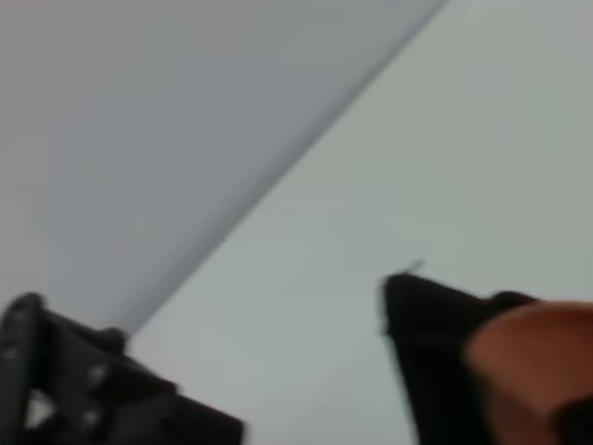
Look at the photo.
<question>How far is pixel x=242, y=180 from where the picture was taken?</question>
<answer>29.5 in</answer>
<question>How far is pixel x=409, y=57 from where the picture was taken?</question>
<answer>29.2 in</answer>
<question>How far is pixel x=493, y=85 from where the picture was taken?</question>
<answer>25.7 in</answer>
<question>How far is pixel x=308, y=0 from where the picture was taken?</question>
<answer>28.7 in</answer>
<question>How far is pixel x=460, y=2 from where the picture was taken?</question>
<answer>29.3 in</answer>
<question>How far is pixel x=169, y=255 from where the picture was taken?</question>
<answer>29.2 in</answer>
